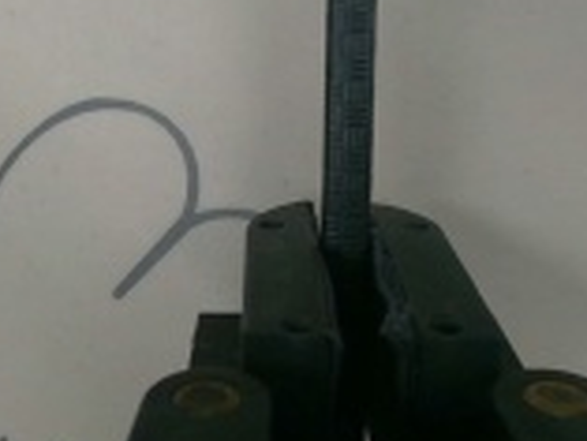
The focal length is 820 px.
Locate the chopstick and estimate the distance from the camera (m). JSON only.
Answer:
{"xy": [349, 1], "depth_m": 0.083}

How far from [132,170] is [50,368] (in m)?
0.032

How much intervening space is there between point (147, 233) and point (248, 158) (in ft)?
0.058

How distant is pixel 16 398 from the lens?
11.8cm

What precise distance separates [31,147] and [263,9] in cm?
3.8

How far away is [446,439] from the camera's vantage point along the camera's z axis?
0.242 feet

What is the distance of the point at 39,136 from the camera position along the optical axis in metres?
0.114

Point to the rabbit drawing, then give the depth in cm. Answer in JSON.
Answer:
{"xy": [1, 263], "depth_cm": 11.6}

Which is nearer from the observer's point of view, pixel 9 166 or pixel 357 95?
pixel 357 95

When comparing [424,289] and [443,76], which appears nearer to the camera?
[424,289]

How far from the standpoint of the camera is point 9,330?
11.7 cm

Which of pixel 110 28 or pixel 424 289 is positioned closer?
pixel 424 289

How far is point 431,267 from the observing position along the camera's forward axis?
0.082 meters

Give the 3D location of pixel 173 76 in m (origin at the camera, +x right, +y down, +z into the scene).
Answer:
(-0.016, -0.020, 0.111)

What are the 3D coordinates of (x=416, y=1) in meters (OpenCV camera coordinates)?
(0.016, -0.029, 0.107)

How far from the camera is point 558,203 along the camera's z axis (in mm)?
108

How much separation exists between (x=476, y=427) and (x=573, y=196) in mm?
45

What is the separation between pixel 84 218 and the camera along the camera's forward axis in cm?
11.4

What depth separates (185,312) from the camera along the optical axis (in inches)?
4.49
